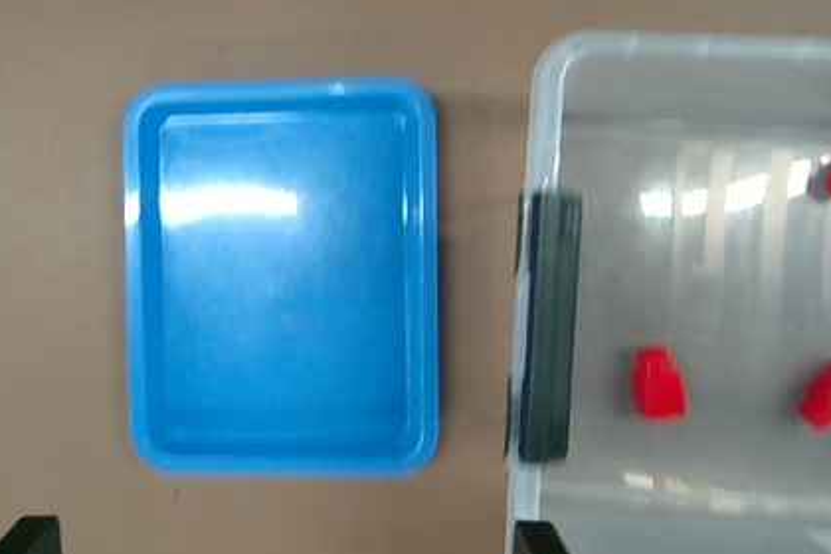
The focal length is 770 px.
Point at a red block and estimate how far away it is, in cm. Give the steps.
Location: (659, 384)
Edges: (659, 347), (659, 420)
Size in pixels = 420 - 347 = 73 px
Physical size ≈ 6.0 cm
Distance from the camera = focal length × physical size / size in pixels = 770 × 6.0 / 73 = 63.3 cm
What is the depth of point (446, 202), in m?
0.659
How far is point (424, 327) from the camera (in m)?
0.645
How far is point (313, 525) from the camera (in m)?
0.677
